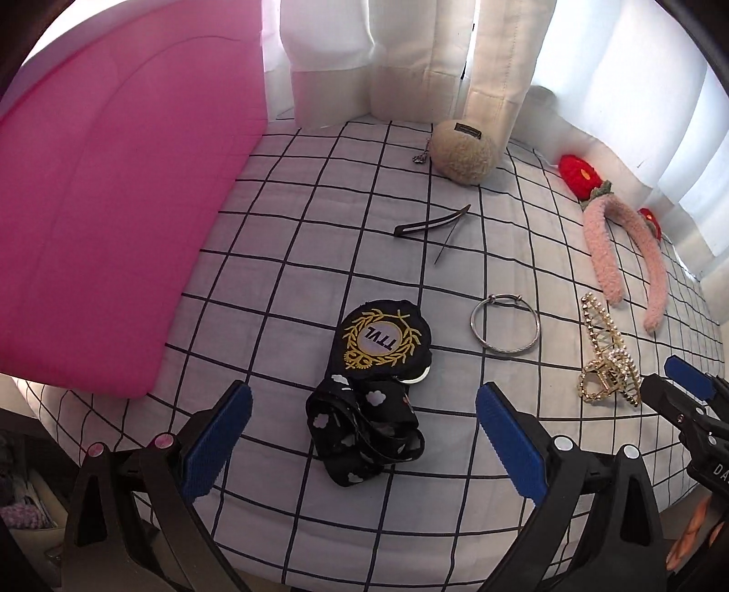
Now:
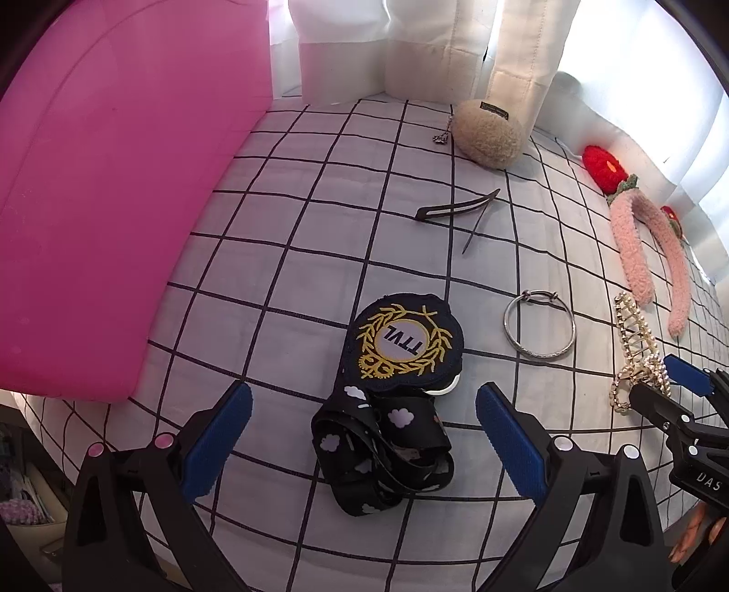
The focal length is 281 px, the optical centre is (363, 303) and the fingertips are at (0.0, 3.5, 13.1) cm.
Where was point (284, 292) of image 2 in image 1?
[283, 300]
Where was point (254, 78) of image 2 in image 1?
[250, 102]
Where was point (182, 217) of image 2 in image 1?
[191, 234]
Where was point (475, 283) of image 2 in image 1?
[445, 289]
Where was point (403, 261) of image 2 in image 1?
[383, 272]
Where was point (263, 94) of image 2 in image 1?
[258, 118]
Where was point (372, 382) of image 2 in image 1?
[354, 372]
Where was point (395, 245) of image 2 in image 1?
[376, 259]
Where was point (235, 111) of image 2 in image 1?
[235, 138]
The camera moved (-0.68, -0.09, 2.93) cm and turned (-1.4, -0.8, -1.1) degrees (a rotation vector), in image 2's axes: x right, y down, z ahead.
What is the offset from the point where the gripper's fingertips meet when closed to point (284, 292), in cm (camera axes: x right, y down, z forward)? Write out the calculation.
In image 1: (283, 300)
Lens distortion: small
With the camera's turn undone = (283, 300) rotated by (1.4, 0.8, 1.1) degrees = (287, 292)
Shift in x = 287 − 284 = 3 px, too small to triangulate
Depth ≈ 14.7 cm
Right of the camera = (x − centre x) × depth ÷ focal length = (284 − 363) × 14.7 ÷ 281 = -4.1 cm
Down from the camera = (y − centre y) × depth ÷ focal length = (292 − 303) × 14.7 ÷ 281 = -0.6 cm
From the fingertips = (right, down, depth) − fingertips = (-4.1, -0.6, 14.7) − (0.0, 3.5, 13.1) = (-4.1, -4.1, 1.6) cm
Would closing now pinch that exact spot? no
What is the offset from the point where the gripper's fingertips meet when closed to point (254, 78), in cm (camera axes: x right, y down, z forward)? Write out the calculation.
In image 1: (250, 102)
Lens distortion: too large to triangulate
Depth ≈ 16.4 cm
Right of the camera ≈ -9.1 cm
Down from the camera ≈ -18.9 cm
From the fingertips = (right, down, depth) − fingertips = (-9.1, -18.9, 16.4) − (0.0, 3.5, 13.1) = (-9.1, -22.4, 3.3) cm
Would closing now pinch that exact spot? no
